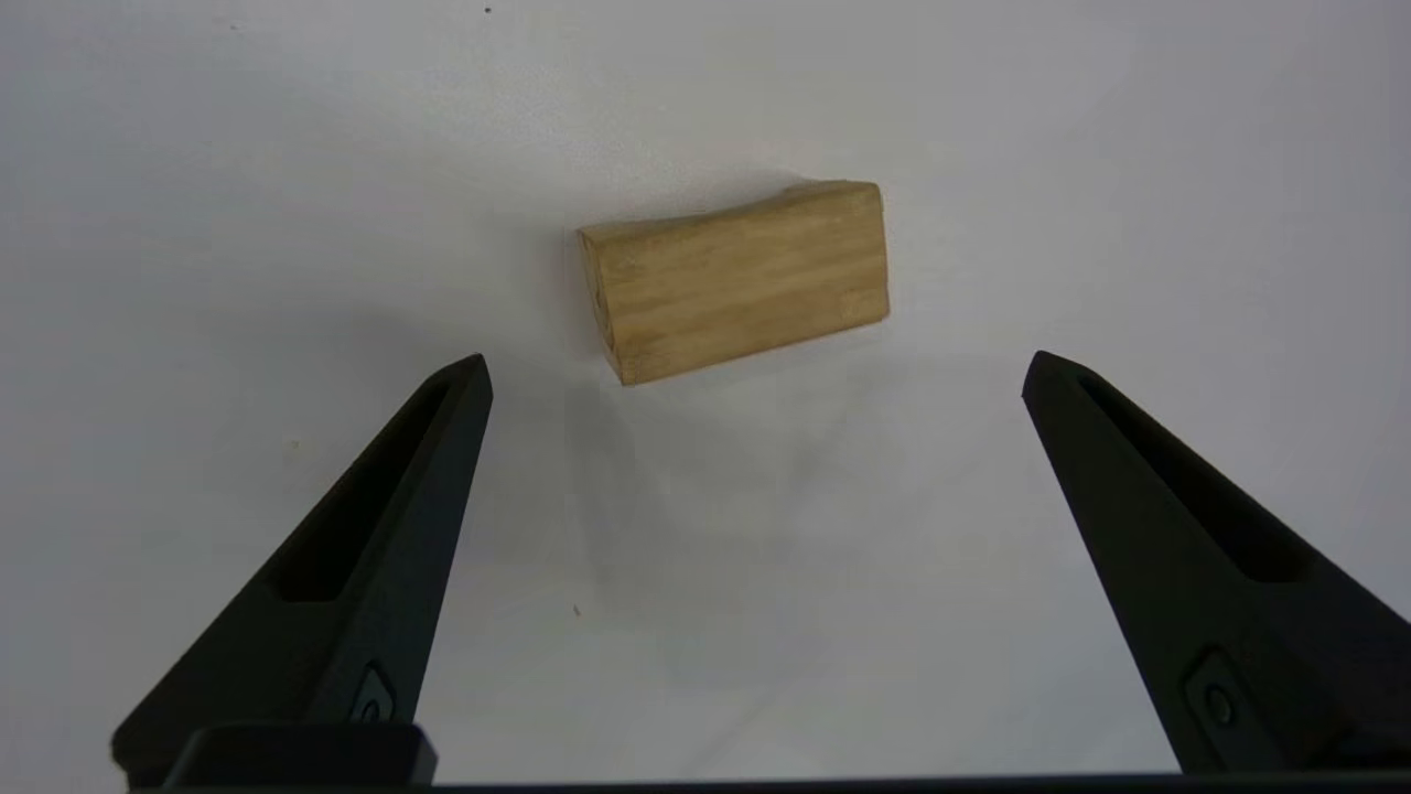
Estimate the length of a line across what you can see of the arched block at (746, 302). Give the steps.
Actual span ≈ 2.9 cm
Edge pixels: (728, 209), (757, 353)
Apparent span = √((757 − 728)² + (353 − 209)²) = 147 px
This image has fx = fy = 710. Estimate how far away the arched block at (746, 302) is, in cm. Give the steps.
Distance = focal length × actual span ÷ apparent span = 710 × 2.9 ÷ 147 = 14.0 cm
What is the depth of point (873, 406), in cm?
19.1
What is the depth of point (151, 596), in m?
0.152
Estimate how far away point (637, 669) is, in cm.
19.5
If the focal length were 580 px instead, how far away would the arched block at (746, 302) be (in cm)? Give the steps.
Distance = focal length × actual span ÷ apparent span = 580 × 2.9 ÷ 147 = 11.4 cm
